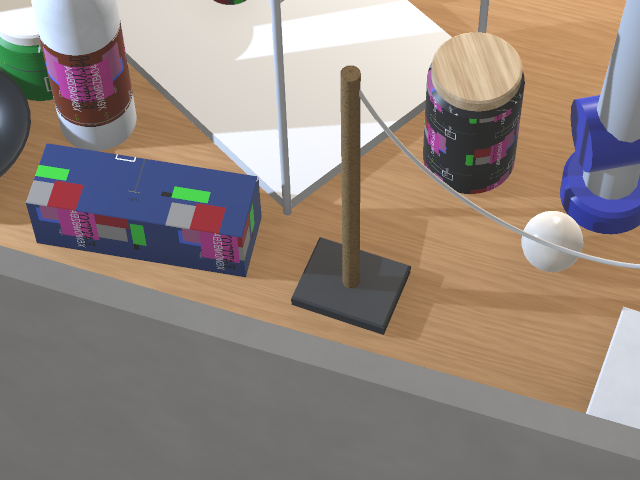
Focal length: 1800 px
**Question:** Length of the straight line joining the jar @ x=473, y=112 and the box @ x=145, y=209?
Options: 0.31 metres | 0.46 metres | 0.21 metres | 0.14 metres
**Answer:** 0.31 metres

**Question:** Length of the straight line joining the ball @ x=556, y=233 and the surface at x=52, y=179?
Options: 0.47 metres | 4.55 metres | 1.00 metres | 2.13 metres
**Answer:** 0.47 metres

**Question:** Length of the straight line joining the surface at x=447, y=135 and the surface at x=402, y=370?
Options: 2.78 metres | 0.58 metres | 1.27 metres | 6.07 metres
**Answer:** 0.58 metres

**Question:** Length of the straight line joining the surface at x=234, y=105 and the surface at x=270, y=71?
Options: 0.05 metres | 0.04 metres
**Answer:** 0.05 metres

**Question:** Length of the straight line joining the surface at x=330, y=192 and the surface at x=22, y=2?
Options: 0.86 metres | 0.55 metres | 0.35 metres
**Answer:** 0.35 metres

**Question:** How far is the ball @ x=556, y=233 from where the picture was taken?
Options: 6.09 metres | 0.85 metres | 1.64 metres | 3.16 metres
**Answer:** 1.64 metres

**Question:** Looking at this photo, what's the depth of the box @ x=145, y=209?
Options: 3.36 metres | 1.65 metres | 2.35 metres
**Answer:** 1.65 metres

